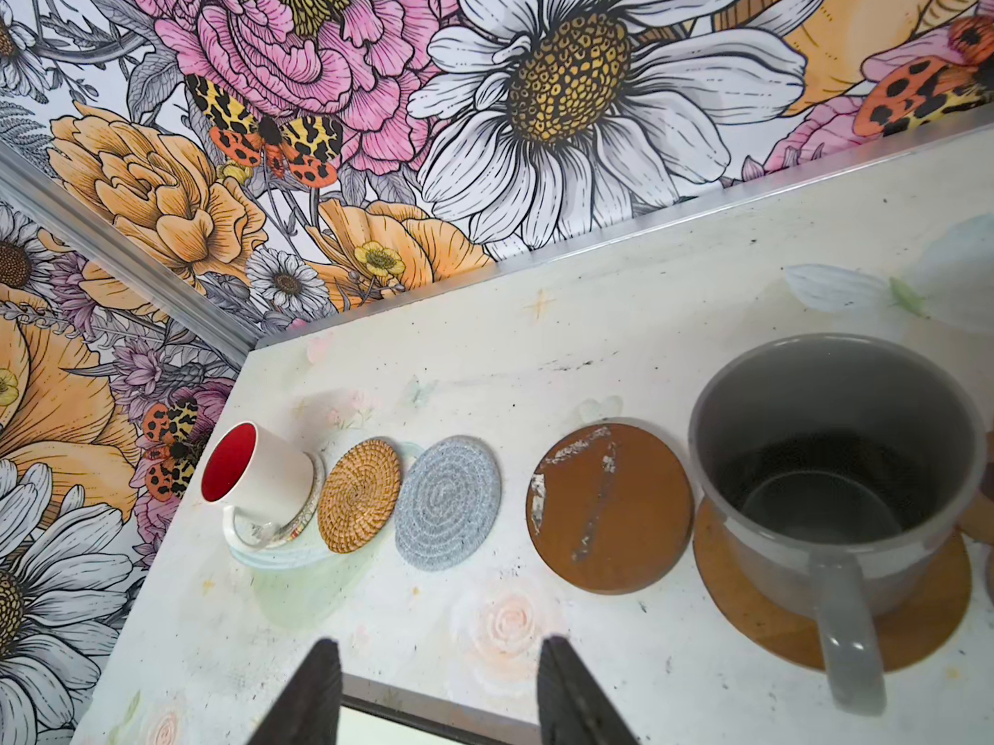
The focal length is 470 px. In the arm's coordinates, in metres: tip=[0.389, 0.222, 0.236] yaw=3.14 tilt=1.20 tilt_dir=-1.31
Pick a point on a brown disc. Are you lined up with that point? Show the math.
Brown disc: pixel (759, 605)
Where the gripper would land if lowered vertically: (674, 732)
Offset right in the picture ≈ 0.059 m
Offset up in the picture ≈ 0.048 m
Picture right, in the arm's axes = (cos(yaw), sin(yaw)) = (cos(3.14), sin(3.14)) = (-1.000, 0.002)
Picture up, in the arm's axes = (-sin(yaw), cos(yaw)) = (-0.002, -1.000)
Move = offset right × picture right + offset up × picture up = 0.059 × (-1.000, 0.002) + 0.048 × (-0.002, -1.000) = (-0.059, -0.048) m
Goal = tip + move = (0.389, 0.222) + (-0.059, -0.048) = (0.330, 0.174) m
Distance to move = √((-0.059)² + (-0.048)²) = 0.076 m
Lined up (within 0.02 m)? 0.076 ≥ 0.02, so no
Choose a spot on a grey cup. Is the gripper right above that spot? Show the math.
Grey cup: pixel (830, 461)
Where the gripper would land if lowered vertically: (674, 732)
Offset right in the picture ≈ 0.113 m
Offset up in the picture ≈ 0.101 m
Picture right, in the arm's axes = (cos(yaw), sin(yaw)) = (cos(3.14), sin(3.14)) = (-1.000, 0.002)
Picture up, in the arm's axes = (-sin(yaw), cos(yaw)) = (-0.002, -1.000)
Move = offset right × picture right + offset up × picture up = 0.113 × (-1.000, 0.002) + 0.101 × (-0.002, -1.000) = (-0.113, -0.101) m
Goal = tip + move = (0.389, 0.222) + (-0.113, -0.101) = (0.276, 0.121) m
Distance to move = √((-0.113)² + (-0.101)²) = 0.152 m
Lined up (within 0.02 m)? 0.152 ≥ 0.02, so no
